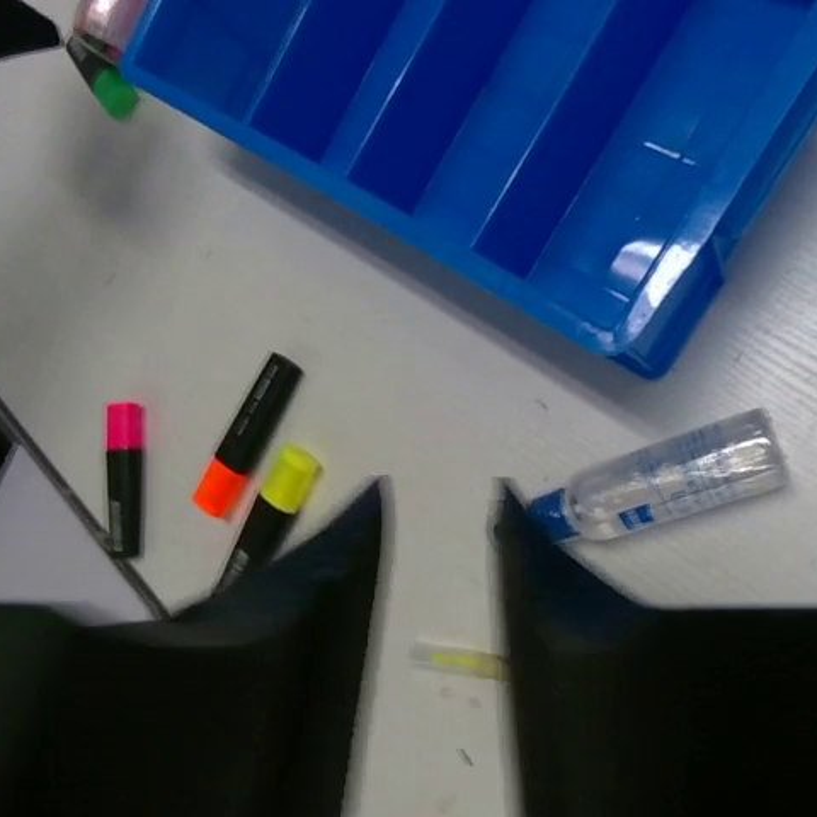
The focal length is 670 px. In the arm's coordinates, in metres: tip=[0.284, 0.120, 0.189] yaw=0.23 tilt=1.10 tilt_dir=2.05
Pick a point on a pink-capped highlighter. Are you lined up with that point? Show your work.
Pink-capped highlighter: pixel (123, 416)
Where the gripper would land if lowered straight down: (610, 509)
Offset right in the picture ~ -0.335 m
Offset up in the picture ~ 0.065 m
Picture right, in the arm's axes = (cos(yaw), sin(yaw)) = (cos(0.23), sin(0.23)) = (0.974, 0.228)
Picture up, in the arm's axes = (-sin(yaw), cos(yaw)) = (-0.228, 0.974)
Move = offset right * picture right + offset up * picture up = -0.335 * (0.974, 0.228) + 0.065 * (-0.228, 0.974) = (-0.341, -0.013) m
New position = tip + move = (0.284, 0.120) + (-0.341, -0.013) = (-0.057, 0.107) m
Length of the move = sqrt((-0.341)**2 + (-0.013)**2) = 0.341 m
Lined up (within 0.02 m)? 0.341 >= 0.02, so no
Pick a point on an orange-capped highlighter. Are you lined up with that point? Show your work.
Orange-capped highlighter: pixel (237, 458)
Where the gripper would land if lowered straight down: (610, 509)
Offset right in the picture ~ -0.228 m
Offset up in the picture ~ 0.032 m
Picture right, in the arm's axes = (cos(yaw), sin(yaw)) = (cos(0.23), sin(0.23)) = (0.974, 0.228)
Picture up, in the arm's axes = (-sin(yaw), cos(yaw)) = (-0.228, 0.974)
Move = offset right * picture right + offset up * picture up = -0.228 * (0.974, 0.228) + 0.032 * (-0.228, 0.974) = (-0.229, -0.021) m
New position = tip + move = (0.284, 0.120) + (-0.229, -0.021) = (0.055, 0.099) m
Length of the move = sqrt((-0.229)**2 + (-0.021)**2) = 0.230 m
Lined up (within 0.02 m)? 0.230 >= 0.02, so no
